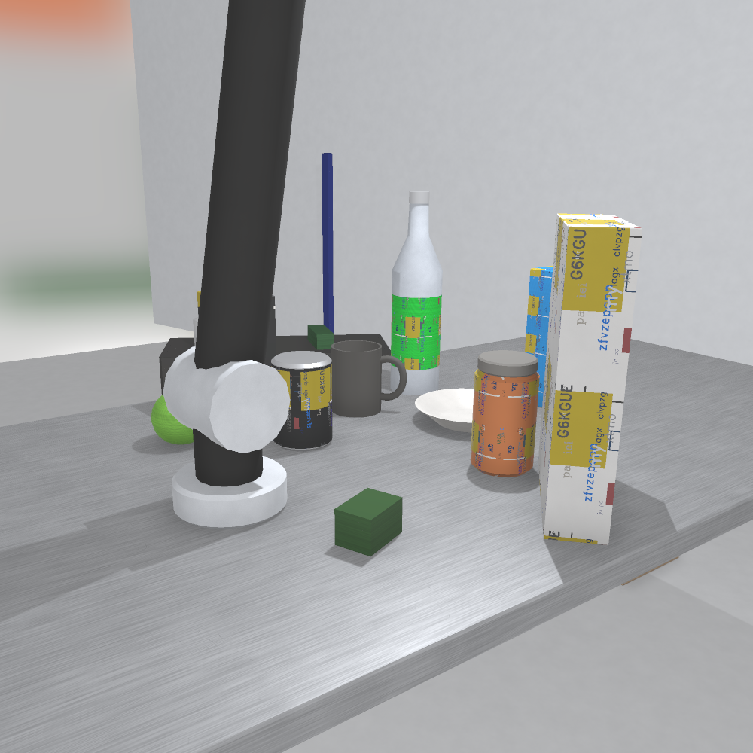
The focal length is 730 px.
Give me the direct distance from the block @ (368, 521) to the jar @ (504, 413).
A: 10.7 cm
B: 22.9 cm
B: 22.9 cm
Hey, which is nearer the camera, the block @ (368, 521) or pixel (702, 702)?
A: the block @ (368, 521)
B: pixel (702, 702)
A: the block @ (368, 521)
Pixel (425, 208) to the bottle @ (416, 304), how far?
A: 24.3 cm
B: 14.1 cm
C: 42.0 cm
B: 14.1 cm
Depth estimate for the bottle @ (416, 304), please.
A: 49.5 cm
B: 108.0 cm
B: 108.0 cm
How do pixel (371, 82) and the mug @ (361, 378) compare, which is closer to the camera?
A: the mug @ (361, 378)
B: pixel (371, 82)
A: the mug @ (361, 378)
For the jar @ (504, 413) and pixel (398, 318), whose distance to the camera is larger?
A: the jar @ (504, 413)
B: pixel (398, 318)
B: pixel (398, 318)
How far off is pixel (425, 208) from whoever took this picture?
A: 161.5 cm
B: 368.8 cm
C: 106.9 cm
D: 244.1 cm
C: 106.9 cm
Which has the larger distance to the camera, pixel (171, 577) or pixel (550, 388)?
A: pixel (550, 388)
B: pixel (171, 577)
A: pixel (550, 388)
